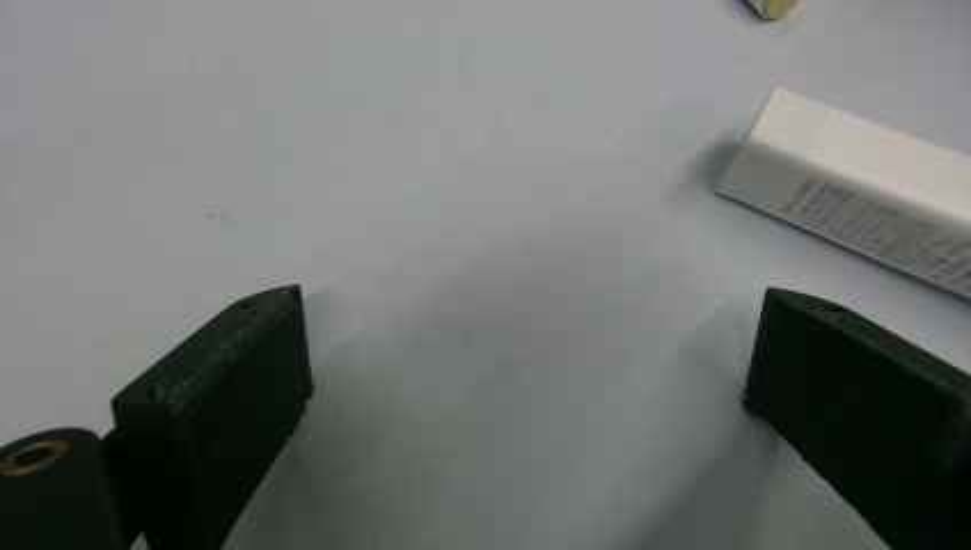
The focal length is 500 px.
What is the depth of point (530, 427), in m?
0.098
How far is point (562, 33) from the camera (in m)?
0.146
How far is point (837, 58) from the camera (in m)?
0.142
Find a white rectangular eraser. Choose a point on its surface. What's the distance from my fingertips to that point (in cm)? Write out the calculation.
Where the fingertips would meet: pixel (528, 308), depth ≈ 11.4 cm
White rectangular eraser: pixel (837, 175), depth ≈ 10.0 cm
Forward = object depth − fingertip depth = 10.0 − 11.4 = -1.4 cm
Right of the fingertips ≈ 6.2 cm
Down from the fingertips ≈ -2.8 cm
Straight-line distance = √(forward² + right² + down²) = √((-1.4)² + 6.2² + (-2.8)²) = 6.9 cm
